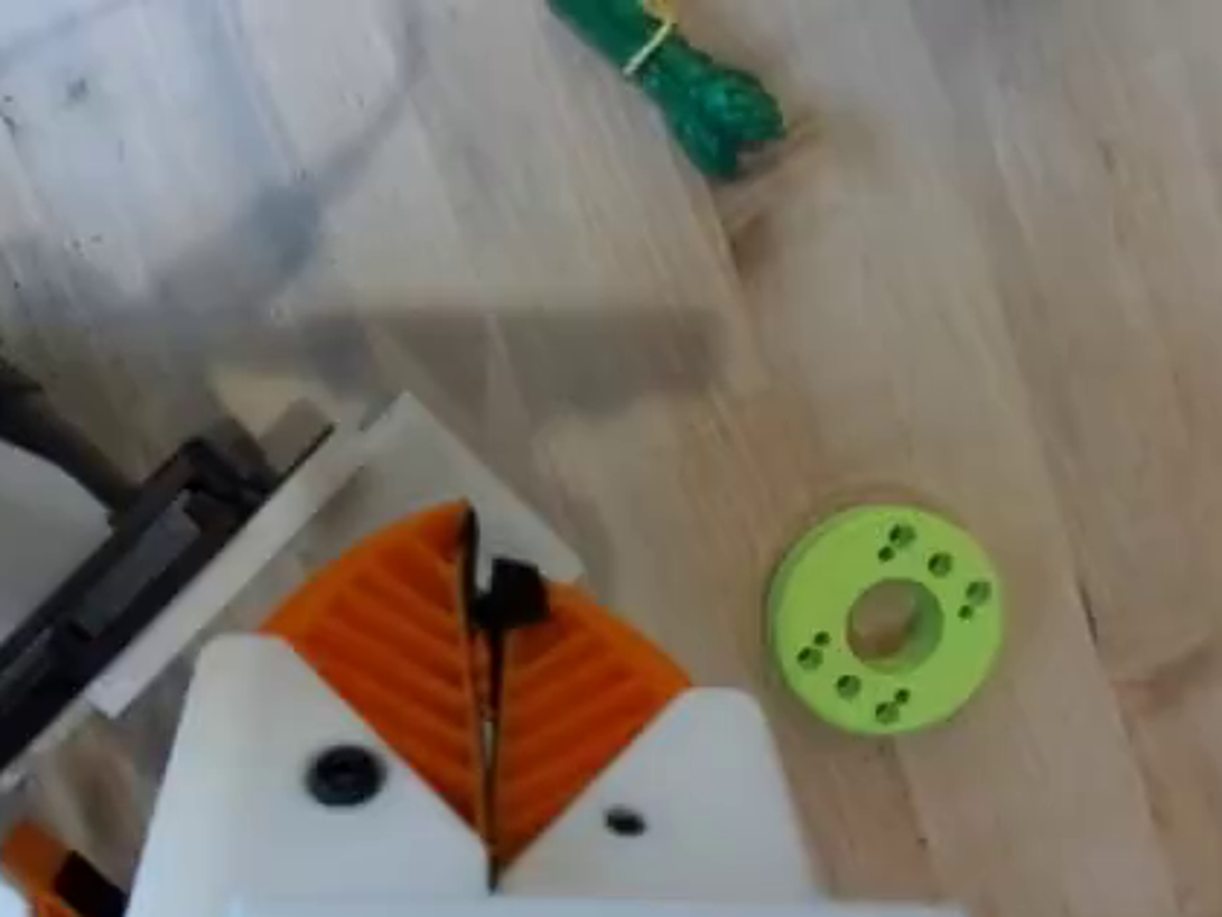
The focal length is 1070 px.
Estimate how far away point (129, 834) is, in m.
0.420
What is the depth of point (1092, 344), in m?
0.412
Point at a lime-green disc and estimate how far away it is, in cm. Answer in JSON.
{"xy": [885, 685], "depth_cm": 40.6}
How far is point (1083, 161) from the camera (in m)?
0.402
